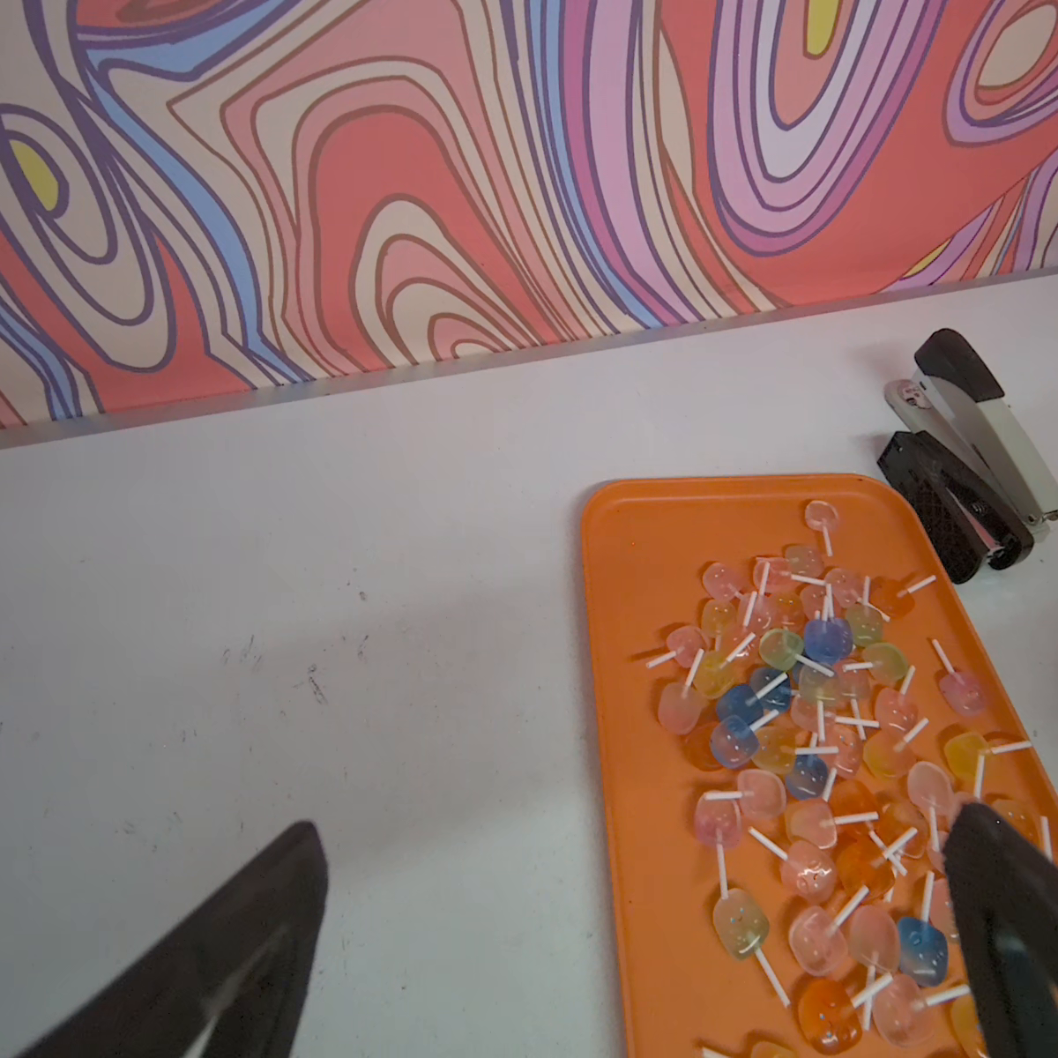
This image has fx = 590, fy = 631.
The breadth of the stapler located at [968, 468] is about 89 mm.
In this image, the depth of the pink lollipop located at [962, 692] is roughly 325 mm.
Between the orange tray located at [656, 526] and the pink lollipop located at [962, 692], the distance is 191 mm.
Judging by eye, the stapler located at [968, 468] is 400 mm from the camera.
